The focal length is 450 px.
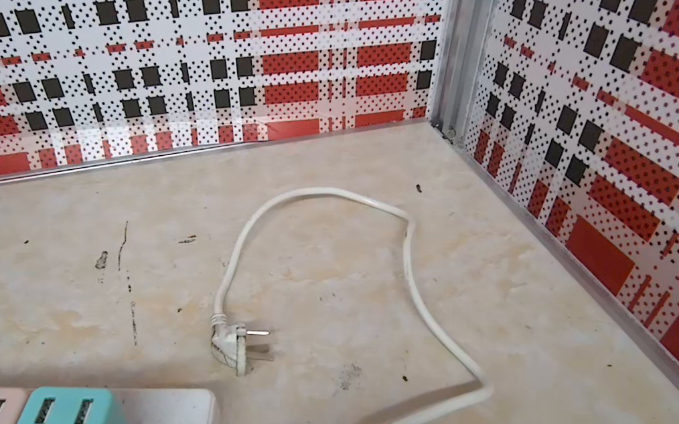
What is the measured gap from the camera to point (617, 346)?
0.33 metres

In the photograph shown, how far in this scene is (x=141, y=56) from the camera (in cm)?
49.5

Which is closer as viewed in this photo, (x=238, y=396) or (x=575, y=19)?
(x=238, y=396)

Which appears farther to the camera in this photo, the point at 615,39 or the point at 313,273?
the point at 615,39

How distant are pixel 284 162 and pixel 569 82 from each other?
0.28 meters

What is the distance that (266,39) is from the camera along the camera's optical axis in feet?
1.73

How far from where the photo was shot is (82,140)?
521 millimetres

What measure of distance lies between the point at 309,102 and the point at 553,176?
283 millimetres

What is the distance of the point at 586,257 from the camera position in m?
0.46

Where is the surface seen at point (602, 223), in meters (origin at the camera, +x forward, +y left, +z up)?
(0.441, -0.231, -0.012)

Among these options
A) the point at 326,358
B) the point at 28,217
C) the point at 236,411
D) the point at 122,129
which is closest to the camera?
the point at 236,411

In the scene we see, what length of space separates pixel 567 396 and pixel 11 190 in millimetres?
528

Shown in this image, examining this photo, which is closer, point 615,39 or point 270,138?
point 615,39

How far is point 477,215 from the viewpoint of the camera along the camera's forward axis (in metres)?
0.44

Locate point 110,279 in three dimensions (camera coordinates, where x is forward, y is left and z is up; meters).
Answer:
(0.351, 0.192, -0.053)

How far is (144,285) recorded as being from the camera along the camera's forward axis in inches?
13.70

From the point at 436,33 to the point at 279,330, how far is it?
16.11 inches

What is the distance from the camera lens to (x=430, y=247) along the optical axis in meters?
0.40

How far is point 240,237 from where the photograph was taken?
391 mm

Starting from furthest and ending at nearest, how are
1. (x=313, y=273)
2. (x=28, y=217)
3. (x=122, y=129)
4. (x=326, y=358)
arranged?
1. (x=122, y=129)
2. (x=28, y=217)
3. (x=313, y=273)
4. (x=326, y=358)

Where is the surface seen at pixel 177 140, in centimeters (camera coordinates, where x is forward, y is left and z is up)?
(55.4, 20.7, 8.5)

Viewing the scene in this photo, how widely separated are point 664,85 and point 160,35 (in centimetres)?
46.1

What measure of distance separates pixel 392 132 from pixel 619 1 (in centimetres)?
23.4
